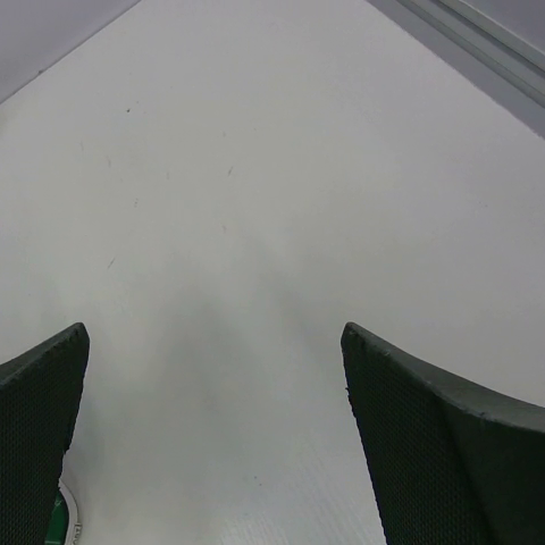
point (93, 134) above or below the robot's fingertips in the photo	Above
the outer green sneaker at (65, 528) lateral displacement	Left: 0.107 m
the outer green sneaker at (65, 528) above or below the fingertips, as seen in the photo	Below
